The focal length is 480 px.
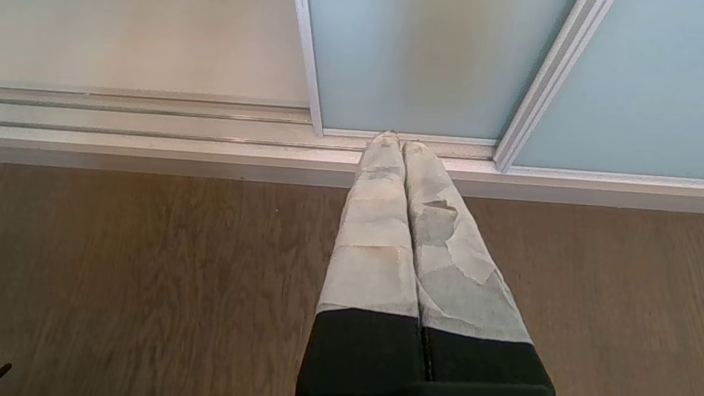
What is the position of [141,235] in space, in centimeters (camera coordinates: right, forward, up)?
(-32.4, 74.0, -5.7)

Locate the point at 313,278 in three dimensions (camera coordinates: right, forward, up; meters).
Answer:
(-0.056, 0.717, -0.119)

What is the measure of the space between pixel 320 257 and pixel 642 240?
505mm

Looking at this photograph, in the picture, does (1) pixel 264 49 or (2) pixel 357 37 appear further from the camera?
(1) pixel 264 49

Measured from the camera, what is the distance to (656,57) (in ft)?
1.506

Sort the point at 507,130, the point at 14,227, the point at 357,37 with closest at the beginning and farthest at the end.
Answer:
the point at 357,37
the point at 507,130
the point at 14,227

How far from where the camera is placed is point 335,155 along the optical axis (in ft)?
2.357

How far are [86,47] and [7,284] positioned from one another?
39.4 centimetres

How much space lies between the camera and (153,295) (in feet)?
2.314

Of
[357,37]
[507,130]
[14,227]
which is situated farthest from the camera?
[14,227]

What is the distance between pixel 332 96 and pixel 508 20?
250 mm

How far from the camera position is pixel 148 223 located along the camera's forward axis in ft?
2.452

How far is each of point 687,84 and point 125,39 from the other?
2.662ft

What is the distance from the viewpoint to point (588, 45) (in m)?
0.452

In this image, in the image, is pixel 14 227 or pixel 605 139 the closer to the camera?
pixel 605 139

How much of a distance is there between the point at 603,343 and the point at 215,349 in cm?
55.6

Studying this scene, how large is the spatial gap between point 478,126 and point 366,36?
0.231 m

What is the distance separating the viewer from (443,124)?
67.1cm

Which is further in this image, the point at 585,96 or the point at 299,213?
the point at 299,213

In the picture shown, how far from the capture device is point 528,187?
0.730m

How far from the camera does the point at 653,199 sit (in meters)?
0.728

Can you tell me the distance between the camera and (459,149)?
27.85 inches

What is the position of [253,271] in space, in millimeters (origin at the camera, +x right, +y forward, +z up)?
(-147, 720, -108)
